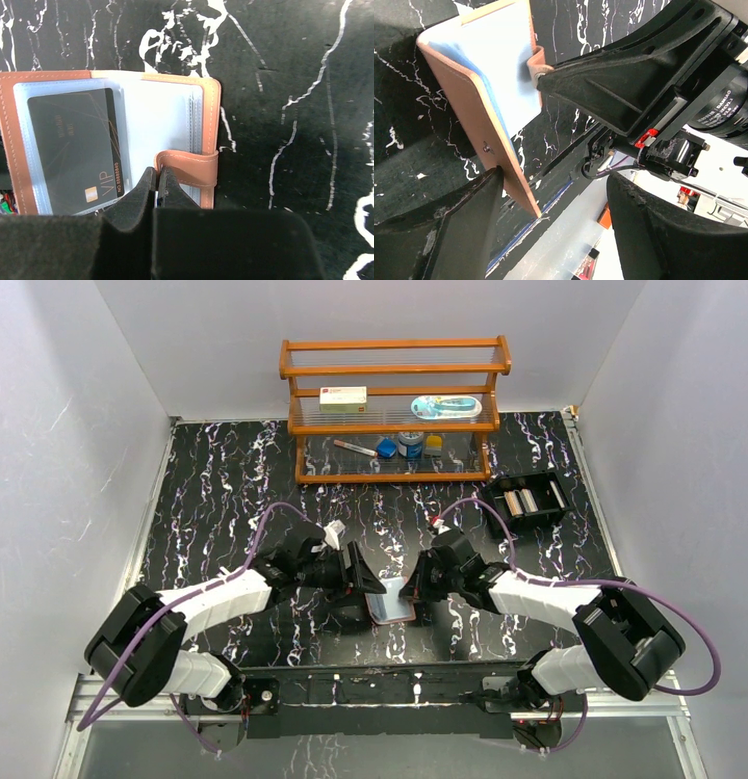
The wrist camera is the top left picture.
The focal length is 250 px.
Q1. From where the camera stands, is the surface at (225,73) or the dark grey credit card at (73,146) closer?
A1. Should be the surface at (225,73).

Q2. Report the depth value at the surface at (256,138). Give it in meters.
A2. Close to 0.139 meters.

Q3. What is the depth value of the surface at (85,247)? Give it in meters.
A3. About 0.032 meters from the camera.

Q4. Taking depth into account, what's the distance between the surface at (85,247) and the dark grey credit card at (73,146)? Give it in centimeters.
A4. Looks like 14.1 centimeters.

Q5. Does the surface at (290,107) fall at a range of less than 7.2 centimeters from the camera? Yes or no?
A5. No.

